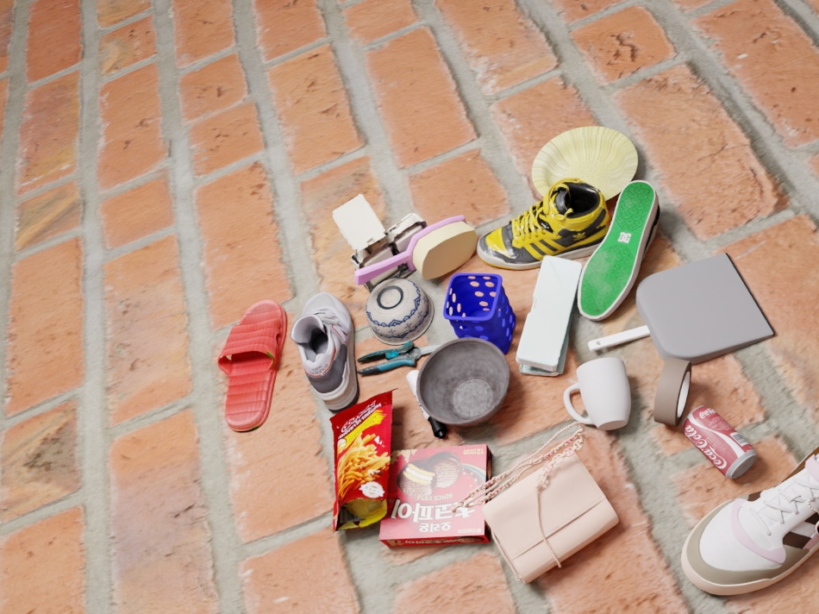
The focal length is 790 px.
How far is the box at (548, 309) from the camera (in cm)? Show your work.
Opposite edges: (559, 257), (538, 375)
Real size across the line of sight ≈ 19.0 cm
Size in the image = √((559 − 538)² + (375 − 257)²) = 120 px
Distance from the camera = focal length × real size ÷ size in the image = 790 × 19.0 ÷ 120 = 125.1 cm
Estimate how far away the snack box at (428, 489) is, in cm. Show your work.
Opposite edges: (379, 533), (489, 533)
Real size across the line of sight ≈ 15.9 cm
Size in the image = 489 − 379 = 110 px
Distance from the camera = focal length × real size ÷ size in the image = 790 × 15.9 ÷ 110 = 114.2 cm
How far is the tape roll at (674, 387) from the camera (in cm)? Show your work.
Opposite edges: (680, 359), (664, 424)
Real size across the line of sight ≈ 9.4 cm
Size in the image = √((680 − 664)² + (424 − 359)²) = 67 px
Distance from the camera = focal length × real size ÷ size in the image = 790 × 9.4 ÷ 67 = 110.8 cm
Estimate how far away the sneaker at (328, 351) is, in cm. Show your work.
Opposite edges: (310, 298), (352, 404)
Real size across the line of sight ≈ 18.7 cm
Size in the image = √((352 − 310)² + (404 − 298)²) = 114 px
Distance from the camera = focal length × real size ÷ size in the image = 790 × 18.7 ÷ 114 = 129.6 cm
